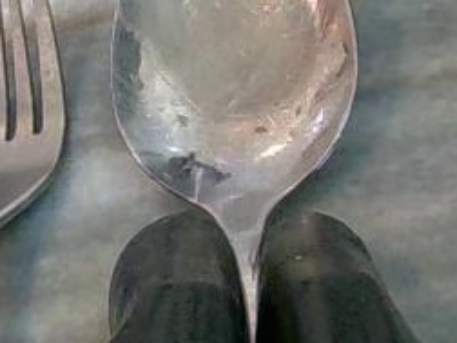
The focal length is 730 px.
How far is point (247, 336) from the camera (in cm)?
7.8
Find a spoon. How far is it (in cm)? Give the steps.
Position in the image: (234, 35)
Edges: (110, 48), (345, 122)
Size in the image = sqrt((345 - 110)**2 + (122 - 48)**2) = 246 px
True size ~ 4.5 cm
Distance = focal length * true size / size in the image = 730 * 4.5 / 246 = 13.4 cm
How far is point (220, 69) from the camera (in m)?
0.128
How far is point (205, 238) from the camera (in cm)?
9.5
